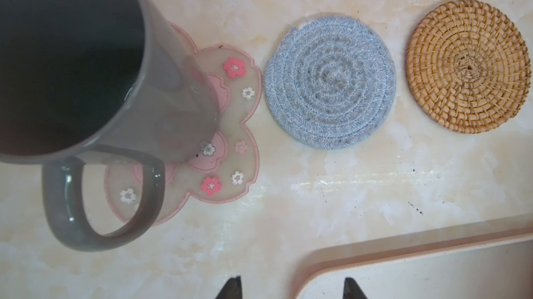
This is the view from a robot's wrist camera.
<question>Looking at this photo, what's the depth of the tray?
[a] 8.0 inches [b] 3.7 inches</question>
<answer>[a]</answer>
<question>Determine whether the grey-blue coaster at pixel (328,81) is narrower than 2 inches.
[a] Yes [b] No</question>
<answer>[b]</answer>
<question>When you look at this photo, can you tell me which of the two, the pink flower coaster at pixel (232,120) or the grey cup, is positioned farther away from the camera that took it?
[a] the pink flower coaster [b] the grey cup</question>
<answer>[a]</answer>
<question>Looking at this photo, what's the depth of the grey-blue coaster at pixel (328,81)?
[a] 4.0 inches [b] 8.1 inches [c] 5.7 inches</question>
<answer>[b]</answer>
